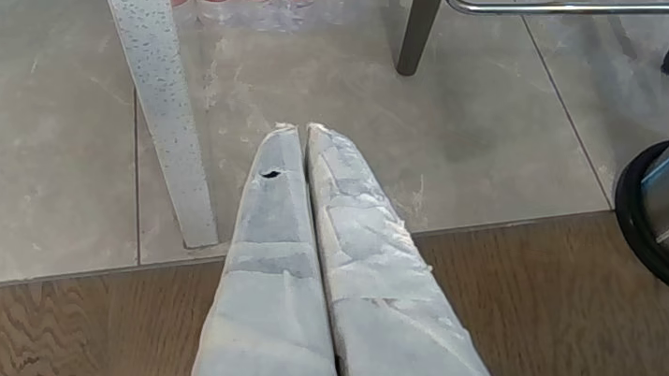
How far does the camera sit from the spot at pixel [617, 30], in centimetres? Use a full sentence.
Seen from the camera, the spot at pixel [617, 30] lies at a depth of 100.2 cm.
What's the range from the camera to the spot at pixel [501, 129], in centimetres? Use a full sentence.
The spot at pixel [501, 129] has a depth from the camera of 88.7 cm.
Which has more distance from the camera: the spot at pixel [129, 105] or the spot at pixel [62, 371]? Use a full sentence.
Of the spot at pixel [62, 371] and the spot at pixel [129, 105], the one with the larger depth is the spot at pixel [129, 105].
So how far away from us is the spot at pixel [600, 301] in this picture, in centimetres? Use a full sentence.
The distance from the camera to the spot at pixel [600, 301] is 77.5 cm.
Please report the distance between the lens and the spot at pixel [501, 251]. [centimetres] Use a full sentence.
Measured from the camera, the spot at pixel [501, 251] is 79.4 cm away.
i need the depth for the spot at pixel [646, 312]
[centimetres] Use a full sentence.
The camera depth at the spot at pixel [646, 312] is 77.4 cm.
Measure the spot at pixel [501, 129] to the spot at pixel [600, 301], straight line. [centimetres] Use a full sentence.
The spot at pixel [501, 129] and the spot at pixel [600, 301] are 25.6 cm apart.
